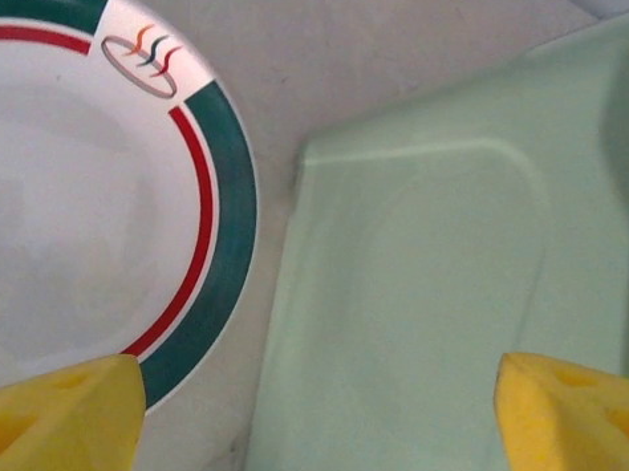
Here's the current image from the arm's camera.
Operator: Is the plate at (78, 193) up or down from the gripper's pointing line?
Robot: down
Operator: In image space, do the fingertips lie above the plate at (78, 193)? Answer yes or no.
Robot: no
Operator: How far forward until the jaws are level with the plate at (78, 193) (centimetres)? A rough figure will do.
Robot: 12 cm
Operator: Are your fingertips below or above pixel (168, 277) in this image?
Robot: below
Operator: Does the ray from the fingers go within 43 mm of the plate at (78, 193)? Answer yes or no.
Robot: no
